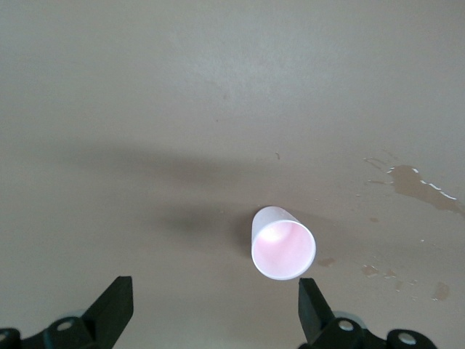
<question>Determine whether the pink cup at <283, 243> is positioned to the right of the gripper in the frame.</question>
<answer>yes</answer>
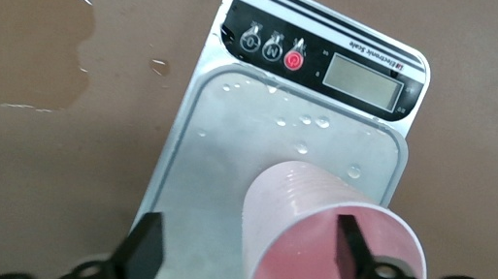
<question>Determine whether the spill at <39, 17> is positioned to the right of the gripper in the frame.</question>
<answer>no</answer>
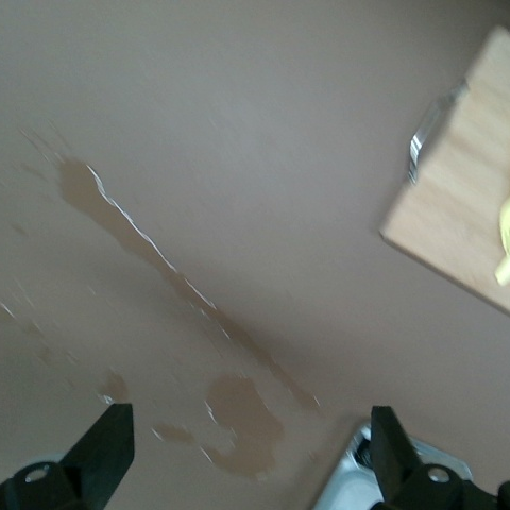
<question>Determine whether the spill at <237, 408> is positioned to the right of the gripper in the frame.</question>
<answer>no</answer>
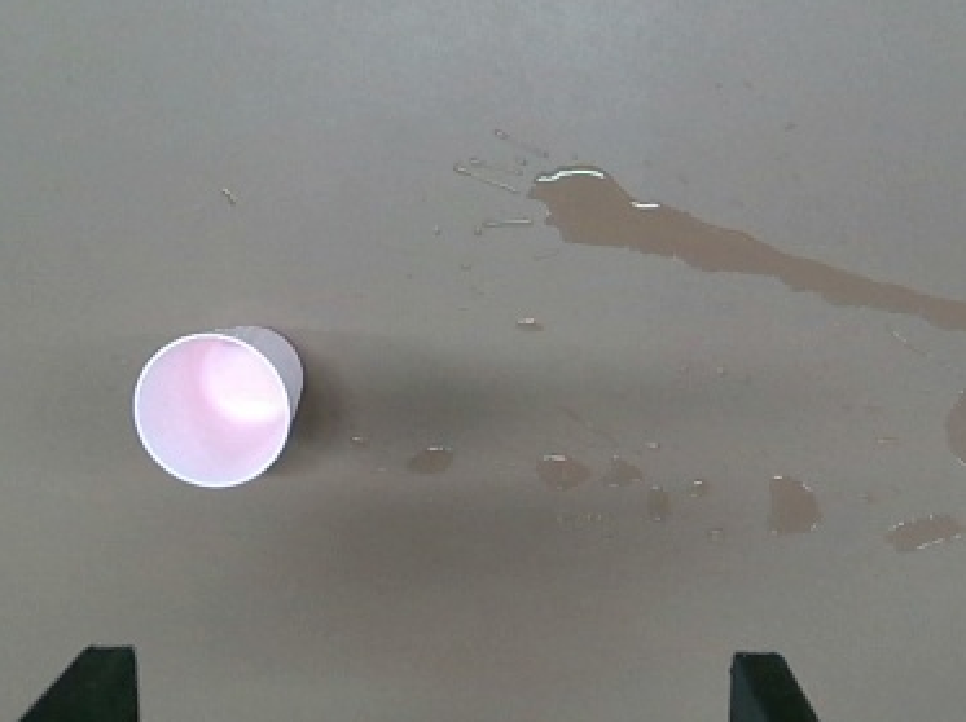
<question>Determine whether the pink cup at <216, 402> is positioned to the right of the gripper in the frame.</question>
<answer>no</answer>
